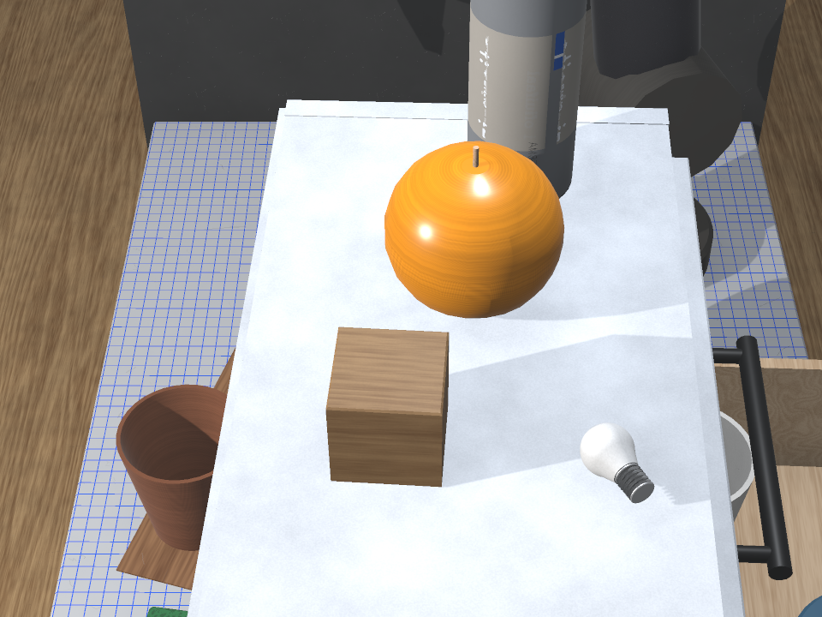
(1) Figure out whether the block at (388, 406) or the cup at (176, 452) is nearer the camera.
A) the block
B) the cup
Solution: A
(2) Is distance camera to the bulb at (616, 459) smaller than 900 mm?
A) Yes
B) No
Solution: A
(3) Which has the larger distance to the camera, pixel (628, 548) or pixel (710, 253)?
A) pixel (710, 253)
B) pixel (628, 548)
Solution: A
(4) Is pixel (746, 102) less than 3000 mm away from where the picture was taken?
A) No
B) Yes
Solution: B
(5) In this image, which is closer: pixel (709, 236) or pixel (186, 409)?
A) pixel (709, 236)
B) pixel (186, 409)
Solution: B
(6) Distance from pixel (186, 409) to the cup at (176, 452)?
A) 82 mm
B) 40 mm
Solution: B
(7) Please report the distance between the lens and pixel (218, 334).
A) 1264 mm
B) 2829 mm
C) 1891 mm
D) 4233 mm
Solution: A
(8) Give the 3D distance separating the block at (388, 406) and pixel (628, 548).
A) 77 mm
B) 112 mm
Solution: B
